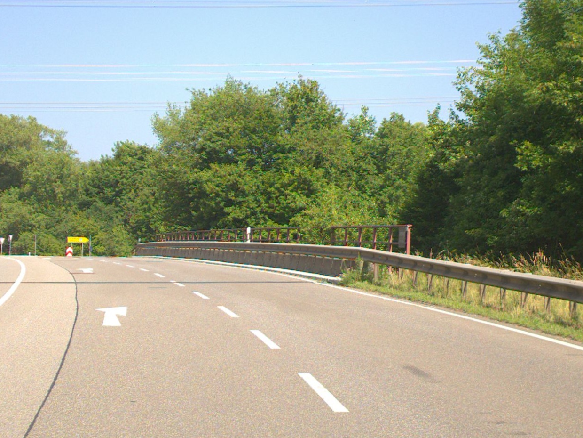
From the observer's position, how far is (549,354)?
17.6 m

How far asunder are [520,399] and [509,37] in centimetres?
2860

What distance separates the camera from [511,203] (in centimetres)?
3804

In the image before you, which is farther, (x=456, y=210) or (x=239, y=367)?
(x=456, y=210)

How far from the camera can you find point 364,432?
36.9 feet

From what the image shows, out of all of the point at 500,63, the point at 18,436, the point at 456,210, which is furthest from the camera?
the point at 456,210

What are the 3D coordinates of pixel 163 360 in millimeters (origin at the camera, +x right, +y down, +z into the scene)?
(-1298, 1430, 16329)

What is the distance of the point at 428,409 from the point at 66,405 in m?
2.84

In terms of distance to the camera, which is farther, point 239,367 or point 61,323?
point 61,323

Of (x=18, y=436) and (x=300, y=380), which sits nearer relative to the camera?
(x=18, y=436)

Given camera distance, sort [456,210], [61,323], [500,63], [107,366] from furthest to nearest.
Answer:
1. [456,210]
2. [500,63]
3. [61,323]
4. [107,366]

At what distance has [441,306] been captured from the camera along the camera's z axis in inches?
1067

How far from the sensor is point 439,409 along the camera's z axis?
1260 centimetres

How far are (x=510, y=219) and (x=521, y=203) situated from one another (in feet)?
1.45

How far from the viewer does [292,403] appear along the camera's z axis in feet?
42.1

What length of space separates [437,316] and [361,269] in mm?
12386

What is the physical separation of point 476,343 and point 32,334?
5462 mm

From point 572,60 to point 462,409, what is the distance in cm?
2435

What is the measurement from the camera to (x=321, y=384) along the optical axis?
14295mm

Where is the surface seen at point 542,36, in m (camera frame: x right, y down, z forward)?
(6.06, -4.38, 39.01)

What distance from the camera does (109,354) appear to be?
17.1m

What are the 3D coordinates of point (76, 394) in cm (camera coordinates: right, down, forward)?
(-179, 145, 1339)

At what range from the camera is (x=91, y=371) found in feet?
50.3
